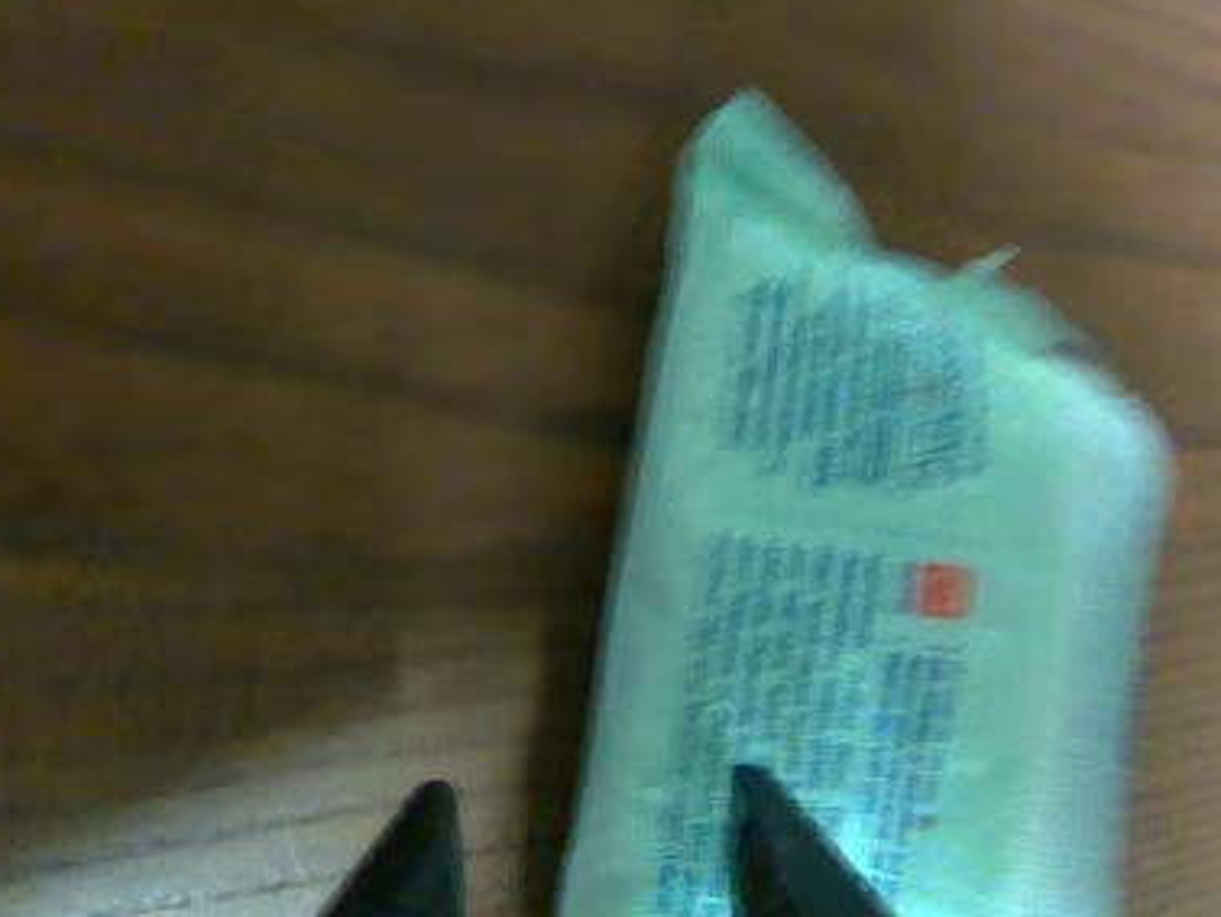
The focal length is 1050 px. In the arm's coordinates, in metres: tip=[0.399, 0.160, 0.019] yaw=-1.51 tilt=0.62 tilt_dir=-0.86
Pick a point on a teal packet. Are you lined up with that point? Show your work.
Teal packet: at (898, 477)
Spot straight below the gripper: (449, 779)
Error right in the image ≈ 0.036 m
Error up in the image ≈ 0.035 m
Image right, in the arm's axes = (cos(yaw), sin(yaw)) = (cos(-1.51), sin(-1.51)) = (0.061, -0.998)
Image up, in the arm's axes = (-sin(yaw), cos(yaw)) = (0.998, 0.061)
Move = error right * image right + error up * image up = 0.036 * (0.061, -0.998) + 0.035 * (0.998, 0.061) = (0.037, -0.034) m
Target = tip + move = (0.399, 0.160) + (0.037, -0.034) = (0.436, 0.126) m
Distance to move = sqrt(0.037^2 + (-0.034)^2) = 0.050 m
Lined up (within 0.02 m)? 0.050 >= 0.02, so no
